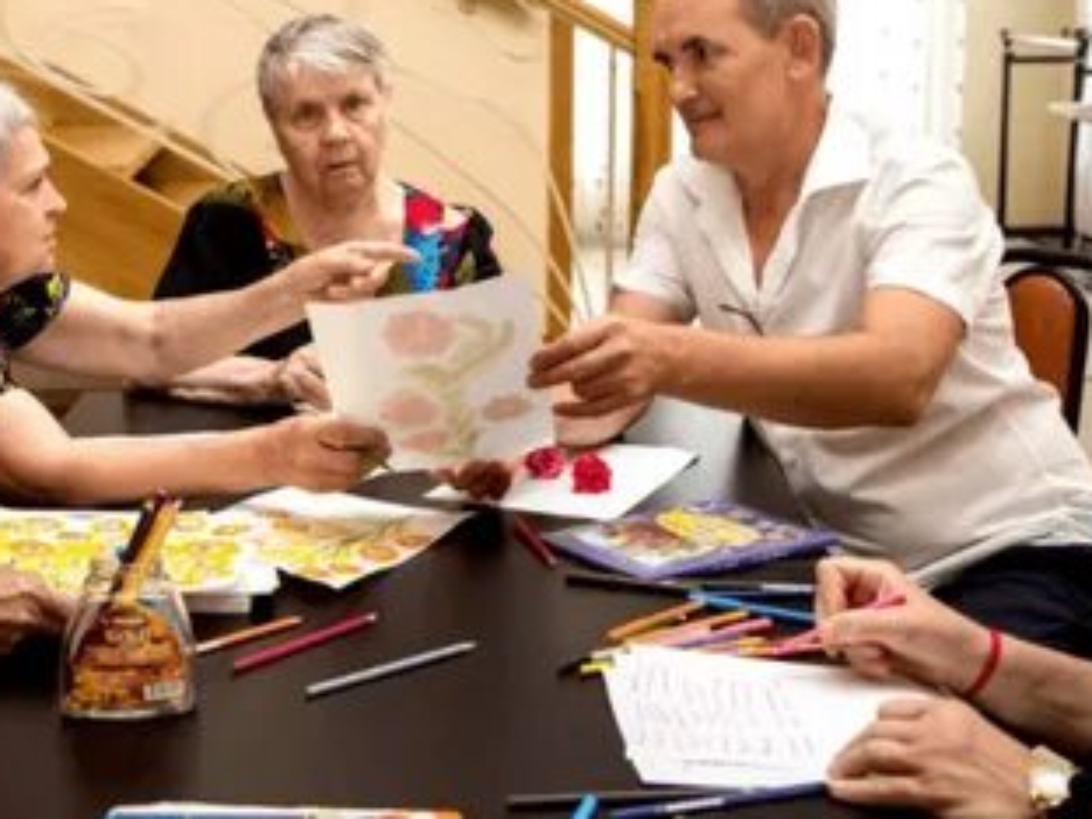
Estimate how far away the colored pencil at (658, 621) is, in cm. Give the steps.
Edges: (605, 638), (698, 605)
Actual size parallel to the image plane: about 8.7 cm
Apparent size = sqrt((698 - 605)^2 + (638 - 605)^2) = 99 px
Focal length: about 1750 px
Distance = focal length * actual size / apparent size = 1750 * 8.7 / 99 = 153.8 cm
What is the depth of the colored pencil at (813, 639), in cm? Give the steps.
Edges: (770, 656), (904, 598)
Actual size parallel to the image plane: about 12.0 cm
Apparent size = sqrt((904 - 770)^2 + (656 - 598)^2) = 146 px
Distance = focal length * actual size / apparent size = 1750 * 12.0 / 146 = 143.8 cm
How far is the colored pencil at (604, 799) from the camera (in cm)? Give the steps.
Edges: (504, 804), (702, 795)
Actual size parallel to the image plane: about 13.5 cm
Apparent size = sqrt((702 - 504)^2 + (804 - 795)^2) = 198 px
Distance = focal length * actual size / apparent size = 1750 * 13.5 / 198 = 119.3 cm
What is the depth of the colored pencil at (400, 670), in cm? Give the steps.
Edges: (304, 694), (477, 643)
Actual size parallel to the image plane: about 14.9 cm
Apparent size = sqrt((477 - 304)^2 + (694 - 643)^2) = 180 px
Distance = focal length * actual size / apparent size = 1750 * 14.9 / 180 = 144.9 cm
